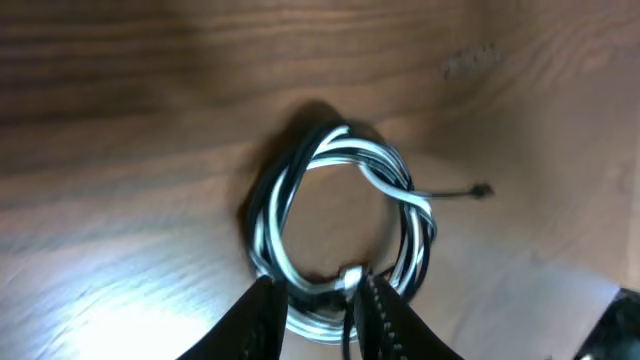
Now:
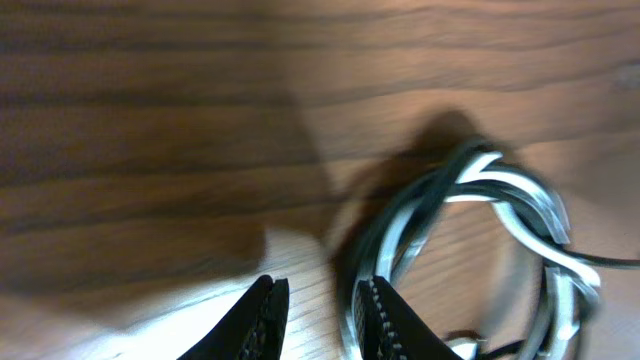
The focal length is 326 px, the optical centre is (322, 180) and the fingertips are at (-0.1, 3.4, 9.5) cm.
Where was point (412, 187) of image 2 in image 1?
[287, 158]
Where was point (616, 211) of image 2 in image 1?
[461, 164]
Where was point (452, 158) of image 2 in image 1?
[310, 134]
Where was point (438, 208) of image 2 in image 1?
[307, 170]
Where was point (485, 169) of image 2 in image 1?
[337, 139]
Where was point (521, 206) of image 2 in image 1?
[375, 164]
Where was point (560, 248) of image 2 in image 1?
[408, 191]
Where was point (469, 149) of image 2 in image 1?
[323, 126]
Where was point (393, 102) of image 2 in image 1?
[268, 99]
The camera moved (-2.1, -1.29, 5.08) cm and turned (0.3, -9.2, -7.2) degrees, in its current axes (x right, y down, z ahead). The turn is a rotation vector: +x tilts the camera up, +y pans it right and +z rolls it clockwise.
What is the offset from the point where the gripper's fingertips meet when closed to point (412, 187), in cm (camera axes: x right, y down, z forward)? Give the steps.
Match in image 1: (287, 158)
Lens distortion: small
Without the rotation = (287, 158) rotated by (-0.3, 9.2, 7.2) degrees = (342, 159)
Disparity in x = 342 - 412 = -70 px
Pixels from centre = 342 - 322 = 20 px
Depth = (focal length * move right - pixels from centre * move ahead) / disparity = (326 * (-2.1) - 20 * 5.08) / (-70) = (-684.6 - 101.6) / (-70) = -786.2 / (-70) = 11.2 cm
Right of the camera = (x - centre x) * depth / focal length = (412 - 322) * 11.2 / 326 = 3.1 cm
Down from the camera = (y - centre y) * depth / focal length = (187 - 180) * 11.2 / 326 = 0.2 cm
Offset = (right, down, depth) - fingertips = (3.1, 0.2, 11.2) - (-0.1, 3.4, 9.5) = (3.2, -3.2, 1.7) cm
Would closing now pinch that exact spot? no
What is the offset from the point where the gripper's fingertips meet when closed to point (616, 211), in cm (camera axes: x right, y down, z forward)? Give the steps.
Match in image 1: (461, 164)
Lens distortion: small
Without the rotation = (461, 164) rotated by (-0.3, 9.2, 7.2) degrees = (529, 187)
Disparity in x = 529 - 616 = -87 px
Pixels from centre = 529 - 322 = 207 px
Depth = (focal length * move right - pixels from centre * move ahead) / disparity = (326 * (-2.1) - 207 * 5.08) / (-87) = (-684.6 - 1051.56) / (-87) = -1736.16 / (-87) = 20.0 cm
Right of the camera ~ 18.3 cm
Down from the camera ~ 1.9 cm
Offset = (right, down, depth) - fingertips = (18.3, 1.9, 20.0) - (-0.1, 3.4, 9.5) = (18.4, -1.5, 10.5) cm
Would closing now pinch that exact spot? no
